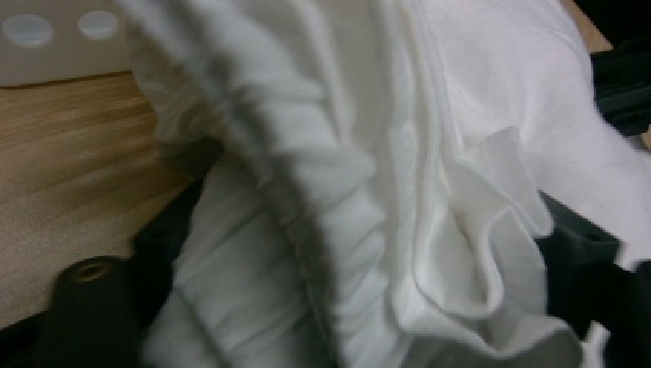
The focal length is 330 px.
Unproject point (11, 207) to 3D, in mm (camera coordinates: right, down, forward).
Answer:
(-79, 6, 83)

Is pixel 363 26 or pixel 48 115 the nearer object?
pixel 363 26

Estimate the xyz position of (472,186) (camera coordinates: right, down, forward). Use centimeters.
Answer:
(3.6, 0.0, 8.2)

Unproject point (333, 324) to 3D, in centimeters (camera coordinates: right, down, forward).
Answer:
(0.2, 2.8, 6.5)

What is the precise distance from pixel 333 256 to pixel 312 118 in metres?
0.029

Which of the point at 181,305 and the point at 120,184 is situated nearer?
the point at 181,305

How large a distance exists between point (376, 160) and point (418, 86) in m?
0.022

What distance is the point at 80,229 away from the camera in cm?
8.7

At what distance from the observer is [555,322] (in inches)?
2.66

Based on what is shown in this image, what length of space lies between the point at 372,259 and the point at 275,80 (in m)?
0.042

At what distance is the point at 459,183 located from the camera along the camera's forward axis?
8.2cm

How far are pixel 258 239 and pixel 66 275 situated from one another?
1.52 inches

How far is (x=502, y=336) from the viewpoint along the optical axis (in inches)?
2.65

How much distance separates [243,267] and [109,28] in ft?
0.242

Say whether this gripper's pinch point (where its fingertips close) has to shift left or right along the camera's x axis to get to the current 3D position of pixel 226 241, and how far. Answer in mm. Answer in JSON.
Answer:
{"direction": "left", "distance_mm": 31}

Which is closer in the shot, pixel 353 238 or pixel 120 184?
pixel 353 238

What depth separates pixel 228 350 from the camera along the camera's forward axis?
0.209 ft

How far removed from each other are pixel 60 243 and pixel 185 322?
0.046 m

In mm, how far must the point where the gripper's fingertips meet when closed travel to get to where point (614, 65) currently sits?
186

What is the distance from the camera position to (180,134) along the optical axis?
0.078m

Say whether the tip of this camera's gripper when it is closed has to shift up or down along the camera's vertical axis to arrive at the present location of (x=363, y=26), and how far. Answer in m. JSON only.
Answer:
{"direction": "up", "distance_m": 0.042}

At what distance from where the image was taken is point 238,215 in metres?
0.073

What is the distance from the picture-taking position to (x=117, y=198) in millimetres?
94

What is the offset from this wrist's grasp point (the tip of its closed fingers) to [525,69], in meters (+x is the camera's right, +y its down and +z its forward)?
(0.081, -0.060, 0.037)

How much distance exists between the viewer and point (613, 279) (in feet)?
0.226
